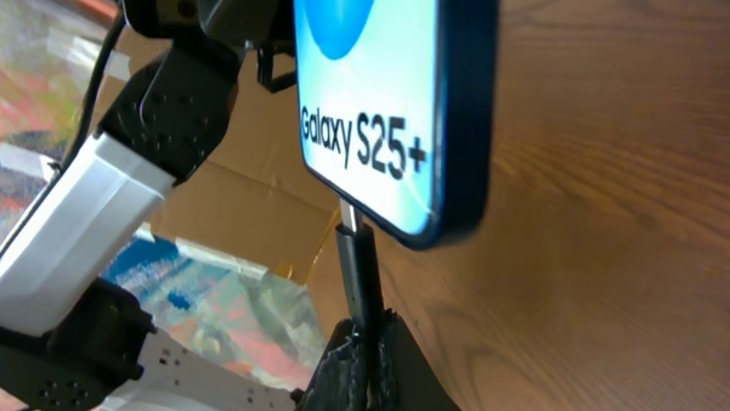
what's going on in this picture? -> a close-up shows a dark-edged phone with a bright screen above a wooden surface, with a black gripper tip holding a thin dark piece near its bottom edge and a white and black robot arm on the left.
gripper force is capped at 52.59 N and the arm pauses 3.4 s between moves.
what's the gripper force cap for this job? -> the gripper force is capped at 52.59 N.
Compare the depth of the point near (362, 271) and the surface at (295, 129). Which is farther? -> The surface at (295, 129).
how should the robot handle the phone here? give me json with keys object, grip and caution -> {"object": "phone", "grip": "hold it gently by the side edges", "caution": "avoid pressing on the screen or pushing hard against the bottom edge"}
